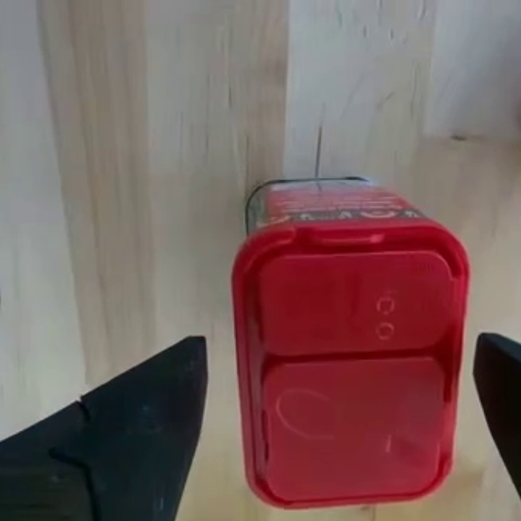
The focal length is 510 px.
The red-lidded tin at (346, 372) is located 0.9 centimetres from the end effector's fingertips.
